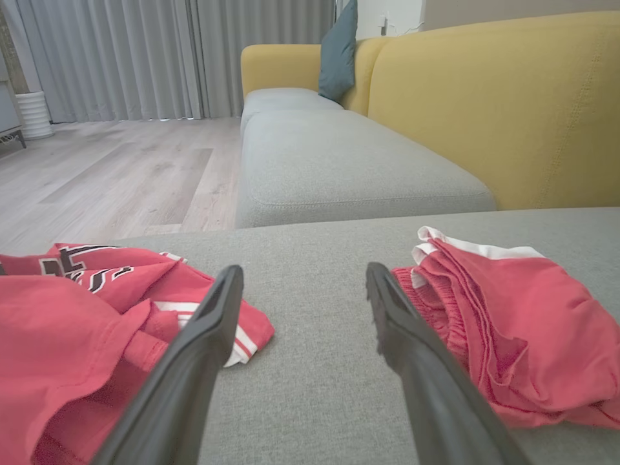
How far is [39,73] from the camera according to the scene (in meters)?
3.089

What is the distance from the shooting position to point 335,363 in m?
0.237

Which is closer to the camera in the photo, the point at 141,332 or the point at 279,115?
the point at 141,332

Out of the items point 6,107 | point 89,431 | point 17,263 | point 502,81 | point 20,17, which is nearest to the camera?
point 89,431

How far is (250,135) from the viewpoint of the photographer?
1154 millimetres

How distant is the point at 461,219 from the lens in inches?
18.66

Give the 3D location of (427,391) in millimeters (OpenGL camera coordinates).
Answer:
(25, -33, -64)

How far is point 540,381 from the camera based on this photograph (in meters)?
0.192

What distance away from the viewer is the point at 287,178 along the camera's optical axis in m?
0.681

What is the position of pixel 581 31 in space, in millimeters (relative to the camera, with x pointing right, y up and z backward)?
(496, 367, -572)

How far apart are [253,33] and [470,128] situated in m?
3.178

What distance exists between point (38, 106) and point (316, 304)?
3461 mm

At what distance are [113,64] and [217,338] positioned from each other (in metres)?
4.078

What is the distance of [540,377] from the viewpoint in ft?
0.634

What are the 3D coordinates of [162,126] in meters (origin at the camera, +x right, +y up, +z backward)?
(-1.451, 1.047, -3.096)

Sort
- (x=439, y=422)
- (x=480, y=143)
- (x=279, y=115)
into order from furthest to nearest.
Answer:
(x=279, y=115), (x=480, y=143), (x=439, y=422)

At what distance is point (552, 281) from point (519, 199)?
1.695 feet

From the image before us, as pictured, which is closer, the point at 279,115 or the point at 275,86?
the point at 279,115

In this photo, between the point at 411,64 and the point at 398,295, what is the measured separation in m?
1.281

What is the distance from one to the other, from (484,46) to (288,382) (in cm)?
93.0

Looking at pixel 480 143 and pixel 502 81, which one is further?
pixel 480 143

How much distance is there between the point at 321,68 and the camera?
1968mm

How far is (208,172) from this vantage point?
1851mm
